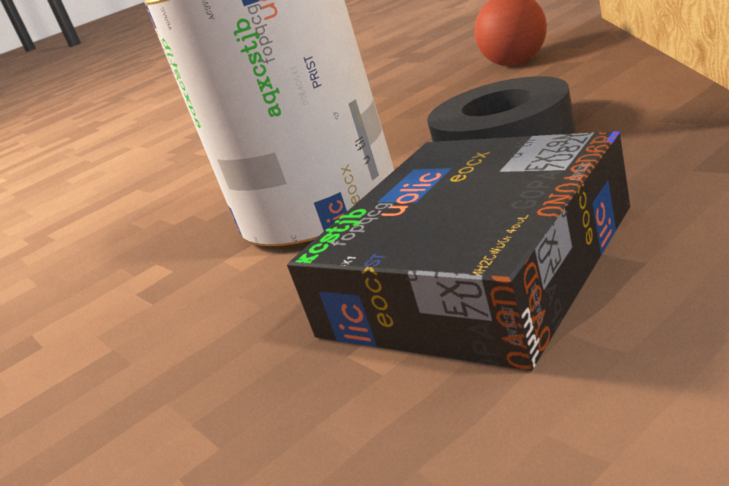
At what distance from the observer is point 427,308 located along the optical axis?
19.4 centimetres

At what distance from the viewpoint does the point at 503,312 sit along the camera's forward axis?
0.589 feet

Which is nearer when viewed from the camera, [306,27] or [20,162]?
[306,27]

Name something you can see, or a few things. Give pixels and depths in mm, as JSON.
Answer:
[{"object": "ball", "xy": [510, 30], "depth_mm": 412}, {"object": "box", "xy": [468, 247], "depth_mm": 192}]

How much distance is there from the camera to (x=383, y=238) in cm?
21.3

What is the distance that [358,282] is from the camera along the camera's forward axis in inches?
8.02

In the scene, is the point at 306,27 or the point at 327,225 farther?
the point at 327,225

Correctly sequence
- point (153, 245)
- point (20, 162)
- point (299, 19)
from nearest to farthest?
1. point (299, 19)
2. point (153, 245)
3. point (20, 162)

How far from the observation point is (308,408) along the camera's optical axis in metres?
0.199

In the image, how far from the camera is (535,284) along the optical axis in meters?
0.184

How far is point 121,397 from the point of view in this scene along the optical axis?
23.3 centimetres

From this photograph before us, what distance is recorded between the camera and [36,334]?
29.6 cm

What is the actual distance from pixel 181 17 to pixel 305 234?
0.093 m

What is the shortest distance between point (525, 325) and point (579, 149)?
0.245ft

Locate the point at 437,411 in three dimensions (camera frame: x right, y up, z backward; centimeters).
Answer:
(1.8, -4.3, -18.3)

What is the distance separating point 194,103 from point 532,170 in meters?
0.133

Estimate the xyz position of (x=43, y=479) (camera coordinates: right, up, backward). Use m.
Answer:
(-0.092, -0.068, -0.206)

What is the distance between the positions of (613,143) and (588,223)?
0.107 feet
